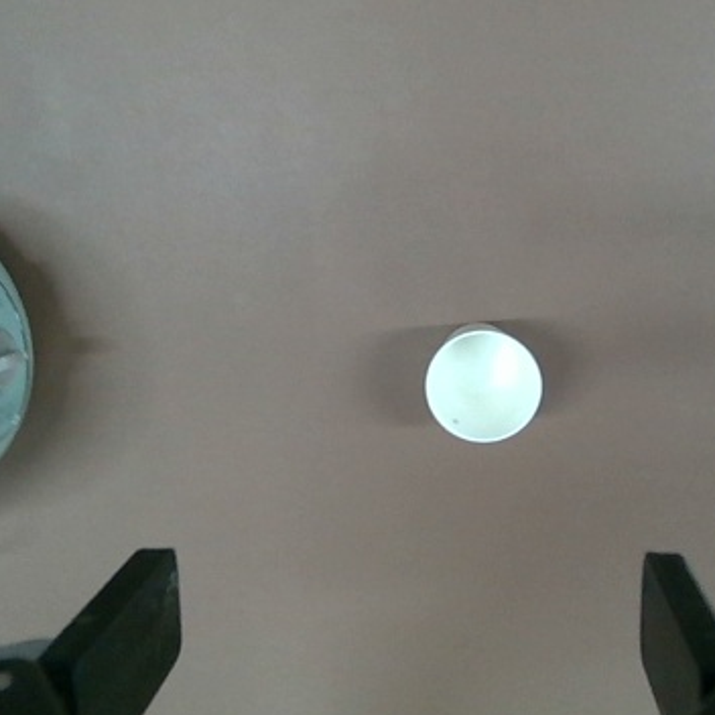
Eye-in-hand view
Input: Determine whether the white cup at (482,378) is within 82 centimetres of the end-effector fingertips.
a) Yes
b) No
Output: a
